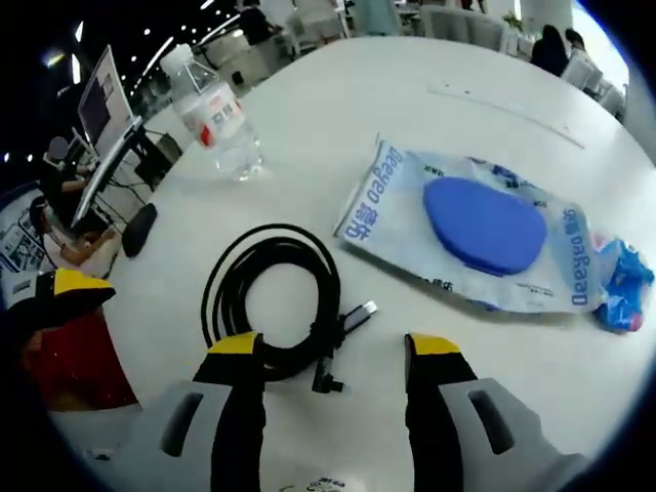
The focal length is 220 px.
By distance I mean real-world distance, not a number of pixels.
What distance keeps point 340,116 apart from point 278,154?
0.098 meters

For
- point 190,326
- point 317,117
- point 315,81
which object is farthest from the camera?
point 315,81

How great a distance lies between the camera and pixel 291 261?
16.3 cm

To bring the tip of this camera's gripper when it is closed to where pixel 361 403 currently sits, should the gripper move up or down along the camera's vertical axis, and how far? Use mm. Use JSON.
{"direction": "down", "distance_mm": 43}

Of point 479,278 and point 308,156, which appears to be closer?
point 479,278

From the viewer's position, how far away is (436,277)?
0.387 ft

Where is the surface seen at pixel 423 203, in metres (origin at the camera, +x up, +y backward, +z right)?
(0.029, -0.150, 0.067)

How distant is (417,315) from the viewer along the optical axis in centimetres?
12.3

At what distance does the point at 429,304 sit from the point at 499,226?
76mm

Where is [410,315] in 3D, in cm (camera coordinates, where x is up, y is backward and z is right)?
(-4.6, -12.5, 4.9)

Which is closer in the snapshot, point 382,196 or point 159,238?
point 382,196

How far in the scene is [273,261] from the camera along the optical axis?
0.167m

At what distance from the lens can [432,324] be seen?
118 millimetres

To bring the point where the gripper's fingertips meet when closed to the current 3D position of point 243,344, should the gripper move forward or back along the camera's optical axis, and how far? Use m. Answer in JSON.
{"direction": "back", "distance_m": 0.042}

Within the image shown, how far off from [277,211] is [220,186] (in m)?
0.113

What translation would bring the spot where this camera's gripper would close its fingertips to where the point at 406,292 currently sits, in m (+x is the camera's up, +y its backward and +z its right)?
(0.023, -0.005, 0.036)

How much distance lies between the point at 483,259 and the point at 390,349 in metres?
0.081

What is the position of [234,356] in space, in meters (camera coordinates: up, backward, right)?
(-0.048, -0.075, -0.041)

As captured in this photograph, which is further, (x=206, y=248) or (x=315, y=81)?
(x=315, y=81)

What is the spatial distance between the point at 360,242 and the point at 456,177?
0.097 metres

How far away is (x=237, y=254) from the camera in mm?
183

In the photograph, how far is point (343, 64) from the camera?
1.287 ft

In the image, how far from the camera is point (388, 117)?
22.9 centimetres

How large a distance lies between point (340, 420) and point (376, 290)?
9.1 cm

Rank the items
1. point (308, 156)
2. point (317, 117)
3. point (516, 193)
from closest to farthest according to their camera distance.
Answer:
point (516, 193), point (308, 156), point (317, 117)

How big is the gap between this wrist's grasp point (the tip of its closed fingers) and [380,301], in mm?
27

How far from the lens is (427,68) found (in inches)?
11.91
